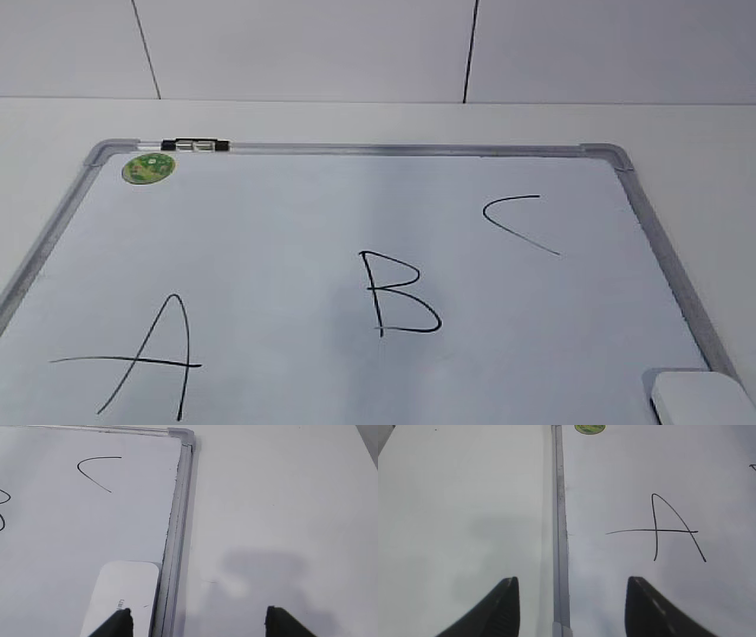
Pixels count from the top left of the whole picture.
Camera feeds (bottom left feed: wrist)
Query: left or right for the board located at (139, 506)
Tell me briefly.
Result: My answer: left.
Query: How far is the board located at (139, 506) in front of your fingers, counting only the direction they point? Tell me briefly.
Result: Looks like 32.6 centimeters.
